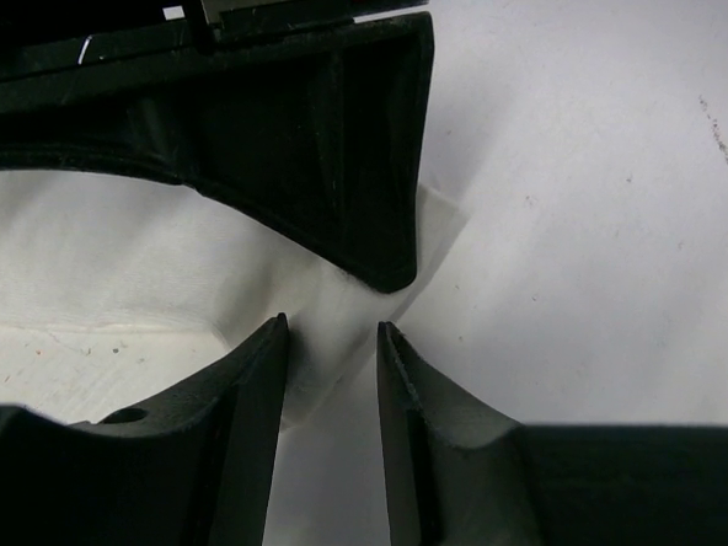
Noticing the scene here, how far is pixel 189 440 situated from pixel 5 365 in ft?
0.46

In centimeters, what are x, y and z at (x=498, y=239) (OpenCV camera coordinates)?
(5.1, -1.3, 18.3)

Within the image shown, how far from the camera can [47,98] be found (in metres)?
0.08

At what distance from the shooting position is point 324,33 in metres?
0.10

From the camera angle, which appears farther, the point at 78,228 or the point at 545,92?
the point at 545,92

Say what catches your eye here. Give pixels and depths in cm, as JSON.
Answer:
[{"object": "socks", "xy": [144, 253], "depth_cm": 17.6}]

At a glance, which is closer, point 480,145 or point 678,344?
point 678,344

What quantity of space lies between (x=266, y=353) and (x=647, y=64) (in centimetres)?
21.0

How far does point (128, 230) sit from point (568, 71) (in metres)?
0.19

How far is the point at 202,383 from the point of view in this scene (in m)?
0.09

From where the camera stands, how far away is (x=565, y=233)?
0.18 m

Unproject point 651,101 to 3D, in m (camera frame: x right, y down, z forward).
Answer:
(0.123, -0.073, 0.207)

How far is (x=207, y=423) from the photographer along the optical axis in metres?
0.07

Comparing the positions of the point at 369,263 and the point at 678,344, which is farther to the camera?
the point at 678,344

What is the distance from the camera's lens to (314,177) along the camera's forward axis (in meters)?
0.12

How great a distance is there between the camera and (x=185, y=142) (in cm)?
9.7

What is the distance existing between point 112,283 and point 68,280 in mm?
16

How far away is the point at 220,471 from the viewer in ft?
0.25
